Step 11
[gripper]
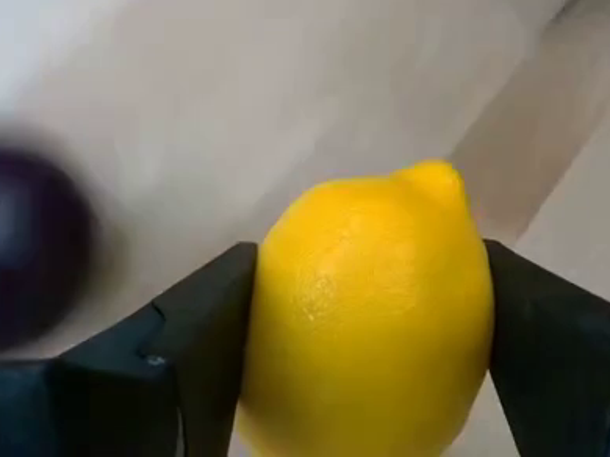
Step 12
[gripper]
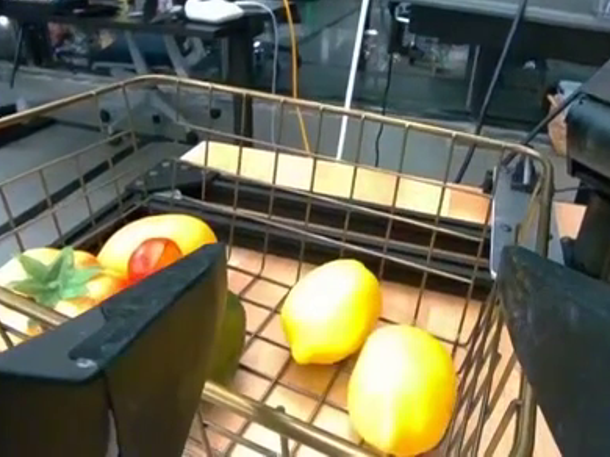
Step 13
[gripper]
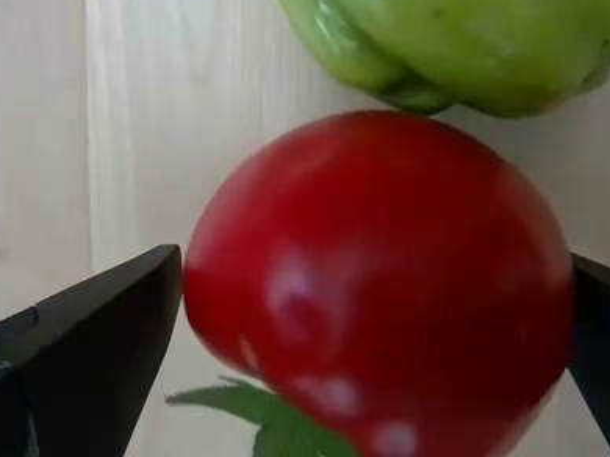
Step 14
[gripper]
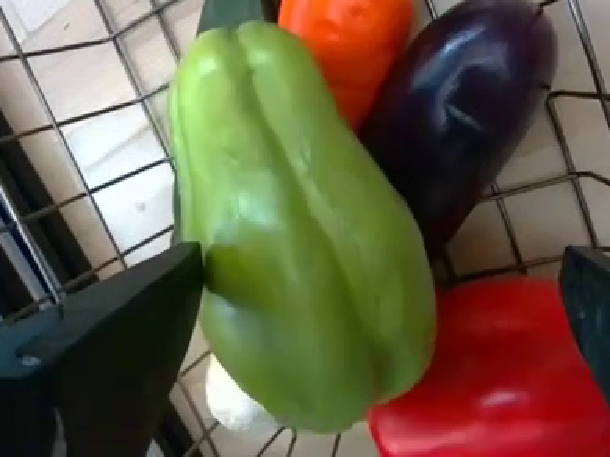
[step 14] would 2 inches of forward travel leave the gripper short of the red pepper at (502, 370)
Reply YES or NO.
NO.
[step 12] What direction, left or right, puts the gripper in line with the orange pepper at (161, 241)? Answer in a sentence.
Pretty sure it's left.
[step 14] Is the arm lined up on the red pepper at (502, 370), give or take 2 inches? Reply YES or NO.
NO.
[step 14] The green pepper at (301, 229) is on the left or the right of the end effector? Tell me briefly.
Left, no doubt.
